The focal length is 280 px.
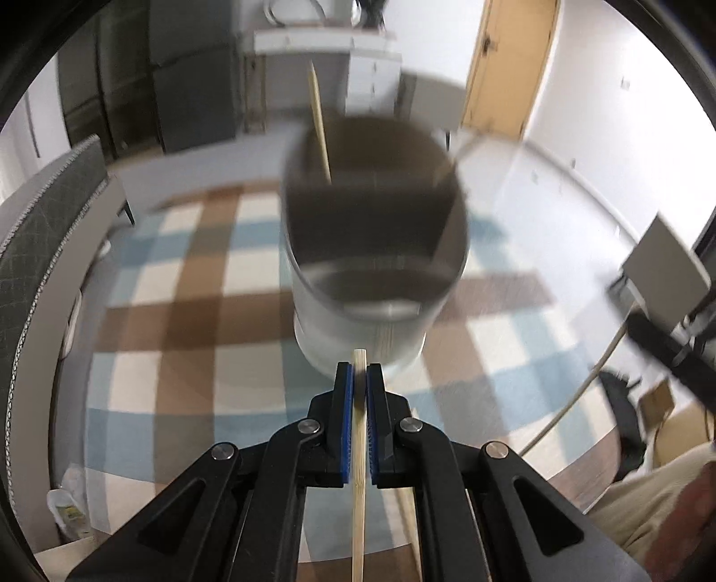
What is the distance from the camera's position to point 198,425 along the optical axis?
20.0 cm

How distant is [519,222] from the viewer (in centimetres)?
111.2

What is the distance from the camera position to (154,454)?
0.17 metres

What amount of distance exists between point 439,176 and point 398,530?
0.874 feet

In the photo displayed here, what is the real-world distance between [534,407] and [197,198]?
575mm

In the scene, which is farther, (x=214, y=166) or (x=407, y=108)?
(x=407, y=108)

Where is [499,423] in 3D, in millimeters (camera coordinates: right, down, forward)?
(140, 117, 229)

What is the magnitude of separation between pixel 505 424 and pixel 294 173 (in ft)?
0.94

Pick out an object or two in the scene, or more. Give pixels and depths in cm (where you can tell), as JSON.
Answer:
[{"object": "wooden chopstick", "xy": [359, 470]}, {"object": "white cylindrical utensil holder", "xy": [358, 323], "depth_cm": 16.4}, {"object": "grey quilted chair", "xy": [40, 224]}]

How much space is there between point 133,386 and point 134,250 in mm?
225

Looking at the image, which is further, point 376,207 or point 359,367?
point 376,207

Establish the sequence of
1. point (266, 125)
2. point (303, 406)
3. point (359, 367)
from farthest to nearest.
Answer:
point (266, 125) > point (303, 406) > point (359, 367)

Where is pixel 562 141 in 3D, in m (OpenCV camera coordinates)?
(2.033, -1.618, 1.791)

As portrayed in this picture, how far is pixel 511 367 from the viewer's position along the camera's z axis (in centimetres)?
26.8

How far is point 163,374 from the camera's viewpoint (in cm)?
22.1

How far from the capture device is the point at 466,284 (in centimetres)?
33.3

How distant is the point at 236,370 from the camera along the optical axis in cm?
23.7

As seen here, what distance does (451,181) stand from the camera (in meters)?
0.16
